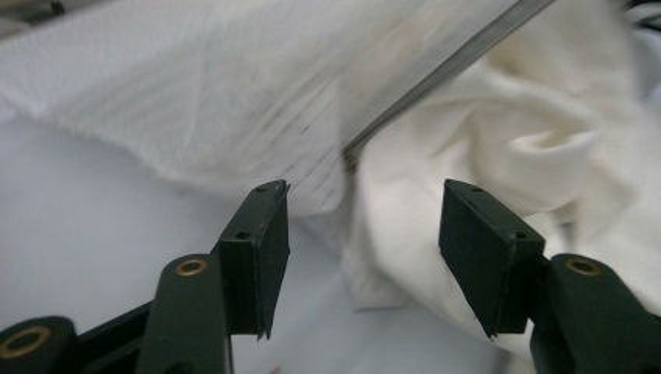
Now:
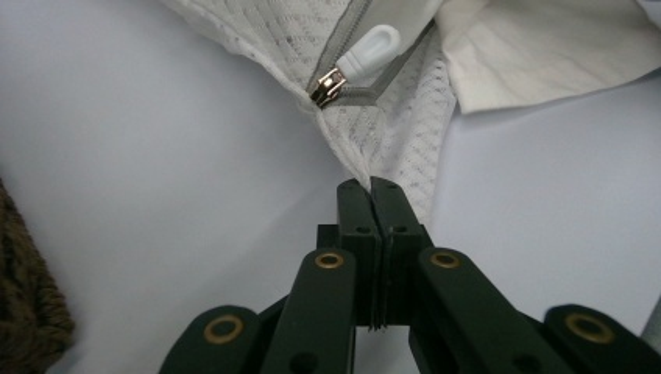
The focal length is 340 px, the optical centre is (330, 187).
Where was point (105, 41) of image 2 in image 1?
[117, 277]
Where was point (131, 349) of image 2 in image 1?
out of view
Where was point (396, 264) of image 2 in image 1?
on the gripper
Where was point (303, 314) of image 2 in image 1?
on the gripper
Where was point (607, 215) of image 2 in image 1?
out of view
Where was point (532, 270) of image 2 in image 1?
out of view
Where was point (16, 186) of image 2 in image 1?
out of view
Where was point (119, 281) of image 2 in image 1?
out of view
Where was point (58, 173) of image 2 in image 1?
out of view
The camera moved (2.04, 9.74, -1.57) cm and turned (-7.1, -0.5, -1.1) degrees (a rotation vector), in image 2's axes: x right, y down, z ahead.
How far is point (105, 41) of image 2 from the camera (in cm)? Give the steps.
In image 1: (117, 277)
Lens distortion: small
Corrected for the turn = (117, 277) rotated by (7.1, 0.5, 1.1) degrees = (125, 229)
Disparity in y = 229 − 41 = 188 px
Pixels from centre = 229 − 187 = 42 px
Depth = (focal length × move down − pixels from centre × move ahead) / disparity = (340 × 9.74 − 42 × (-1.57)) / 188 = (3311.6 − (-65.94)) / 188 = 3377.54 / 188 = 18.0 cm
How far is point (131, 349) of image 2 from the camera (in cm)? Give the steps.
In image 1: out of view, so can't triangulate
Depth ≈ 10.1 cm
